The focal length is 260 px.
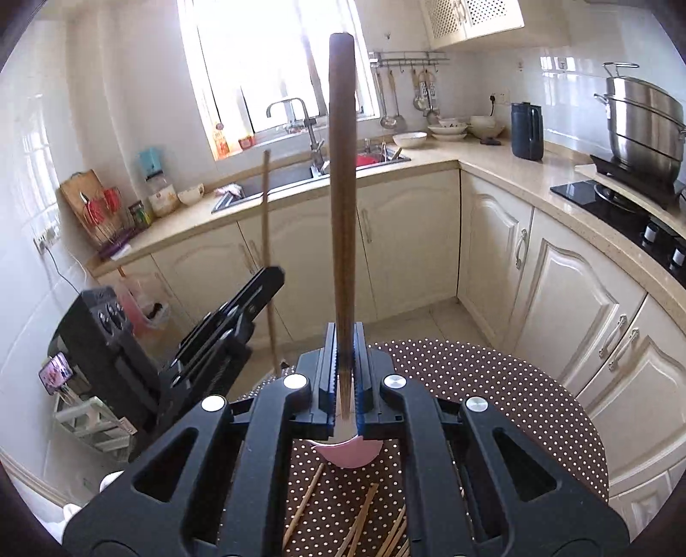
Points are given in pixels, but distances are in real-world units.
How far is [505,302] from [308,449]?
2.766ft

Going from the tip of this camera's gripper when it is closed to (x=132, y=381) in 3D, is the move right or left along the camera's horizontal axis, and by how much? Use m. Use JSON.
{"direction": "left", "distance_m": 0.112}

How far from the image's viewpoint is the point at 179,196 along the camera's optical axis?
45.17 inches

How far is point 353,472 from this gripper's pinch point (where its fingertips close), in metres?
0.24

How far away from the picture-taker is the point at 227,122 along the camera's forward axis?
47.21 inches

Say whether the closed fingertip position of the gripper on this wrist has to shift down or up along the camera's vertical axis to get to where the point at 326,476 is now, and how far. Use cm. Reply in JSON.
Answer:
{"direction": "down", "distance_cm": 21.6}

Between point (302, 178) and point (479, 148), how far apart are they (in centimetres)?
82.7

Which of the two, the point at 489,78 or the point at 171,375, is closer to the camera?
the point at 171,375

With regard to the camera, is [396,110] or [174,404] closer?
[174,404]

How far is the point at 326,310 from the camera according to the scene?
1.14 metres

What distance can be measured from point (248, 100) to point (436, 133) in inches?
39.78

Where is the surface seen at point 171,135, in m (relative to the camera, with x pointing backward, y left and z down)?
(-1.058, 0.920, -0.688)

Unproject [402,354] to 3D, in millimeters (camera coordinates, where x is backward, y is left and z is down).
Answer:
(-374, -86, 133)

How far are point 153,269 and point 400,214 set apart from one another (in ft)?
3.33

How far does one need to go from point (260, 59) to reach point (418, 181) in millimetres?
1085

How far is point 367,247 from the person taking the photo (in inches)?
39.51

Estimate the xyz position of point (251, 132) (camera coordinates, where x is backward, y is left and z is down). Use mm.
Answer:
(-1246, 509, -719)

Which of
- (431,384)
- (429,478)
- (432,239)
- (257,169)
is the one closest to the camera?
(429,478)

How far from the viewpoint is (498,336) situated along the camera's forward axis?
91.7 cm

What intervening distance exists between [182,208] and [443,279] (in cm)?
131.0

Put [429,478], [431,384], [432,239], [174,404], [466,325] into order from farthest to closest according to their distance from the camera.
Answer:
[466,325], [432,239], [431,384], [174,404], [429,478]

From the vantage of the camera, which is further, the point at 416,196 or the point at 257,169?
the point at 257,169

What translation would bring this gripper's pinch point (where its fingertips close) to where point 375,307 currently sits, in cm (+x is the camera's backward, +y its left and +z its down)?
(-105.5, -13.6, 15.6)

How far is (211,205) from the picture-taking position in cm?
99.0

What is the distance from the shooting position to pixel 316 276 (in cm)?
103.5

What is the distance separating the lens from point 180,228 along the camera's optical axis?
0.87 metres

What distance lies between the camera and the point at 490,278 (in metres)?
0.90
